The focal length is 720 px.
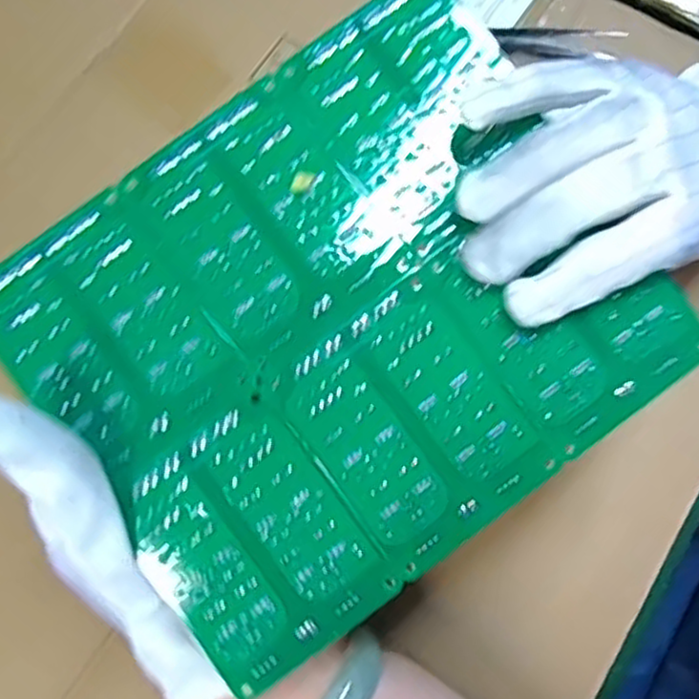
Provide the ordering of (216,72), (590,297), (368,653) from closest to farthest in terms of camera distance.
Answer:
(590,297) → (368,653) → (216,72)

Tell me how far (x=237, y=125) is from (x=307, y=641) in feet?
0.607

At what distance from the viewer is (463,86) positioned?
0.848ft

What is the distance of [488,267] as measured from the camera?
247 mm

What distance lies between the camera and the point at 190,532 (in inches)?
10.22

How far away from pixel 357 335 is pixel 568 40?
26.3cm

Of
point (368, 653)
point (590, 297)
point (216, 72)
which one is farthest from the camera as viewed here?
point (216, 72)

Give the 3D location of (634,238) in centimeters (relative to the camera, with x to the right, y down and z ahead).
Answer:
(9.7, -3.8, 24.0)

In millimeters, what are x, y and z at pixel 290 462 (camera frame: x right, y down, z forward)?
(-21, 40, 259)

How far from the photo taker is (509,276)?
0.245 meters

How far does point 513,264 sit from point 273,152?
9.5 centimetres

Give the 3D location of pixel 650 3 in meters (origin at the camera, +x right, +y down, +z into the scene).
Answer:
(0.182, -0.209, 0.423)

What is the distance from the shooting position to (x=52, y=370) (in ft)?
0.865

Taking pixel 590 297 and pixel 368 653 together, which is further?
pixel 368 653

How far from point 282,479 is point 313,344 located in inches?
1.93

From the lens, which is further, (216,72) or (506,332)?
(216,72)

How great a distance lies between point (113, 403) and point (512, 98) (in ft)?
0.571

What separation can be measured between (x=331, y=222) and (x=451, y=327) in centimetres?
5.7

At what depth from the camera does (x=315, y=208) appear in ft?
0.855

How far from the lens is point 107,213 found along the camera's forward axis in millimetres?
265

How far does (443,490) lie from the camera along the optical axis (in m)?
0.256

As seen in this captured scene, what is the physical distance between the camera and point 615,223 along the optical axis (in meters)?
0.240

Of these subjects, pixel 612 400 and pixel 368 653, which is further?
pixel 368 653
